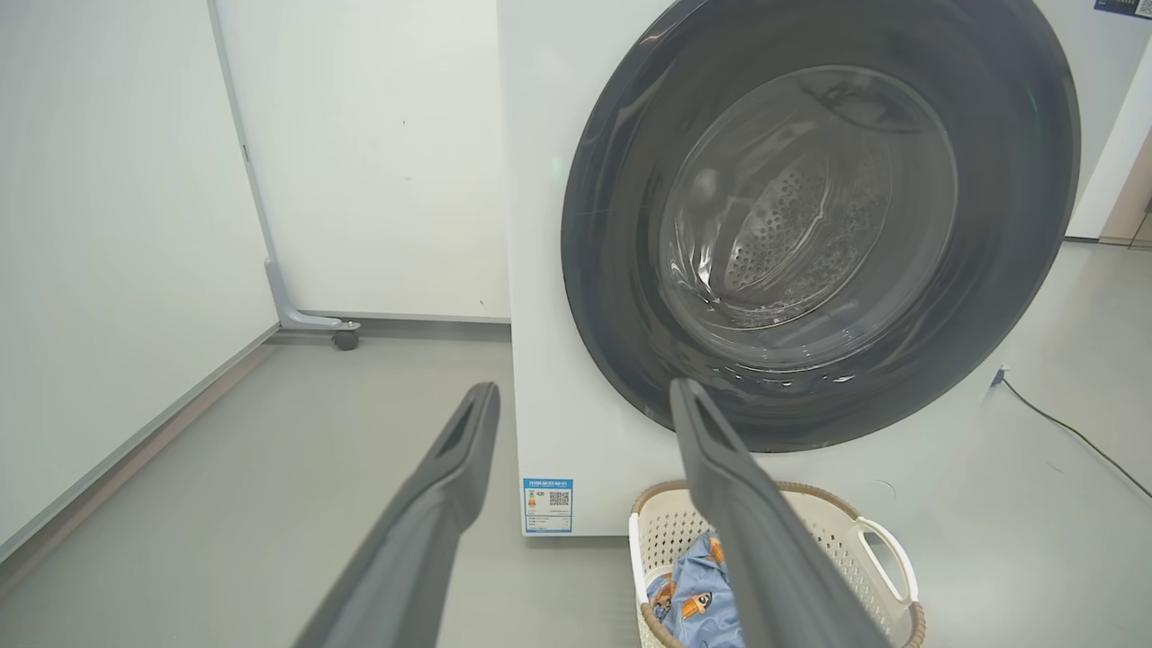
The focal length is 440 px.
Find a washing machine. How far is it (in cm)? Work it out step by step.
Location: (794, 163)
Edge pixels: (509, 267), (1048, 267)
Span in the image = 1048 - 509 = 539 px
Actual span ≈ 53.4 cm
Distance from the camera = focal length * actual span / span in the image = 440 * 53.4 / 539 = 43.6 cm
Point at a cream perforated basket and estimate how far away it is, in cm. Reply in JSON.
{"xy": [666, 523], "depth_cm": 59.8}
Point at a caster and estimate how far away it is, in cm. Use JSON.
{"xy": [346, 338], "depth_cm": 115.3}
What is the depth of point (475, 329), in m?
1.229
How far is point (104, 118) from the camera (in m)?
0.636
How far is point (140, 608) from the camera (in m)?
0.530
